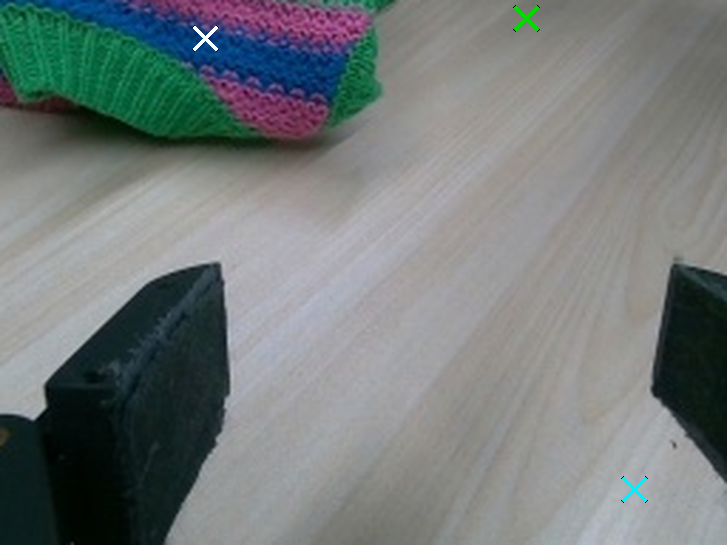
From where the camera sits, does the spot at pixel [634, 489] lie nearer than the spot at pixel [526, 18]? yes
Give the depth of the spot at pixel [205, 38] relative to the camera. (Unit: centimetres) 18.1 cm
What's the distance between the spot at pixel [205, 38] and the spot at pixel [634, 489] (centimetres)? 17.1 cm
